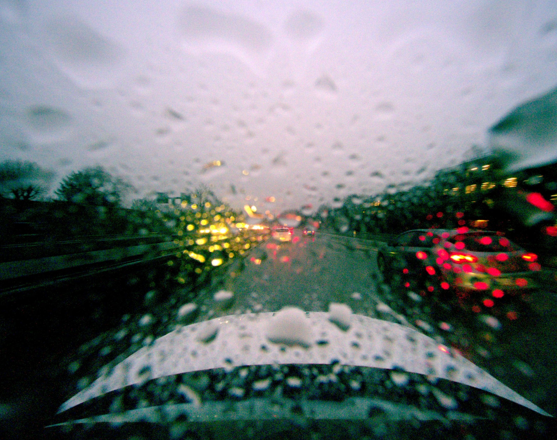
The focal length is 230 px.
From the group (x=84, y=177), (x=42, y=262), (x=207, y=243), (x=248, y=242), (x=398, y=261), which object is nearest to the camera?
(x=42, y=262)

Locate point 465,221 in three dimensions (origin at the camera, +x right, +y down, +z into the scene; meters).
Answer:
(28.03, 0.18, 32.97)

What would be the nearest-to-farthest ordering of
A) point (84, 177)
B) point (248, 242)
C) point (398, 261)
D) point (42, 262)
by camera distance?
1. point (42, 262)
2. point (398, 261)
3. point (248, 242)
4. point (84, 177)

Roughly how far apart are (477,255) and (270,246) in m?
16.3

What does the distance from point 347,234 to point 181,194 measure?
27.5m

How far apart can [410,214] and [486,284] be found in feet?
145

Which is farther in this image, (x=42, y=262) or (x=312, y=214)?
(x=312, y=214)

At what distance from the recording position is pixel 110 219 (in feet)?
91.3

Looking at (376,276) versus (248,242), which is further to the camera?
(248,242)

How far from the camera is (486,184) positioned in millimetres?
28218

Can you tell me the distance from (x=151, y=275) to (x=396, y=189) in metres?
48.8

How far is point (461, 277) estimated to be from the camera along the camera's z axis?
3800mm

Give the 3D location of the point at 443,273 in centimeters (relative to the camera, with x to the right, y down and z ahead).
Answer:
(330, 107, 438)

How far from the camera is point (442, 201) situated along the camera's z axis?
121ft

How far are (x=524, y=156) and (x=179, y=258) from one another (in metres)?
39.3

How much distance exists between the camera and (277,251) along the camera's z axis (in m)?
19.5

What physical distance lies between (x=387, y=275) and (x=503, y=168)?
3766cm

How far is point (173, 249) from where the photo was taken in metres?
8.17

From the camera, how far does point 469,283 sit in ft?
11.9

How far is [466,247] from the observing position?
12.8ft

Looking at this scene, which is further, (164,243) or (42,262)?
(164,243)

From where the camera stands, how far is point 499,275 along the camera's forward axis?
3410 mm

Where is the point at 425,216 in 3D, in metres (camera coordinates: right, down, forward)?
(28.54, -0.67, 42.96)
